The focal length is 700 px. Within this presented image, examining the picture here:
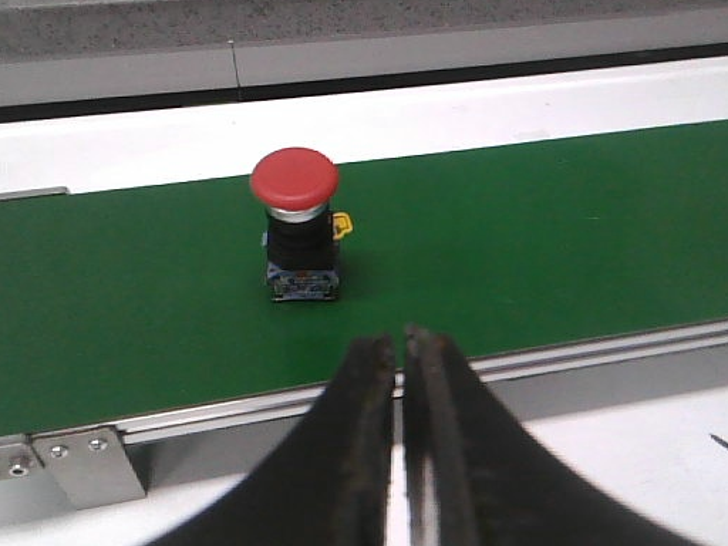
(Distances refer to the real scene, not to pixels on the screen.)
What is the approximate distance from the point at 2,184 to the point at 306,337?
296 millimetres

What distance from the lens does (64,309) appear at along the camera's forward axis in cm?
34.9

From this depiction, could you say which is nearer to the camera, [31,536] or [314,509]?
[314,509]

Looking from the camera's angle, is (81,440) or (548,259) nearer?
(81,440)

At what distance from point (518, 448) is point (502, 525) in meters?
0.016

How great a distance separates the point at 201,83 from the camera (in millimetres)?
561

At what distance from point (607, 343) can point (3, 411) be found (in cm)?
27.4

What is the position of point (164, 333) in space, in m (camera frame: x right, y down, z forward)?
(-0.094, 0.028, 0.339)

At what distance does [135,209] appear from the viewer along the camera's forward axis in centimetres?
39.2

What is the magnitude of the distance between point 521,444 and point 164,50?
0.507m

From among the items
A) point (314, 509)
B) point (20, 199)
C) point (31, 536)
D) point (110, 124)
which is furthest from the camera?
point (110, 124)

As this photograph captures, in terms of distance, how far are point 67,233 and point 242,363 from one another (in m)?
0.131

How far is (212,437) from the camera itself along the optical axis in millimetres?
380

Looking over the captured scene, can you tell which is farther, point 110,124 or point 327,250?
point 110,124

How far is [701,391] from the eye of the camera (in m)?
0.394

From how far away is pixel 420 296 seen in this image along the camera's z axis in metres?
0.352

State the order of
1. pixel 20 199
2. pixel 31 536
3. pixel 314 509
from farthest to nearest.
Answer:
1. pixel 20 199
2. pixel 31 536
3. pixel 314 509

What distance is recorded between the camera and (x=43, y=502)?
35.8 centimetres

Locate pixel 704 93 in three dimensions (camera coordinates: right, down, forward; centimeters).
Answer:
(29.1, -15.4, 57.9)

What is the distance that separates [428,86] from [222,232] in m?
0.287

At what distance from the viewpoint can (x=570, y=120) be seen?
55.2 cm

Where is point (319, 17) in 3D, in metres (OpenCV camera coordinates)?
(-0.034, -0.193, 0.518)

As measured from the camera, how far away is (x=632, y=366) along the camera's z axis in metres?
0.405
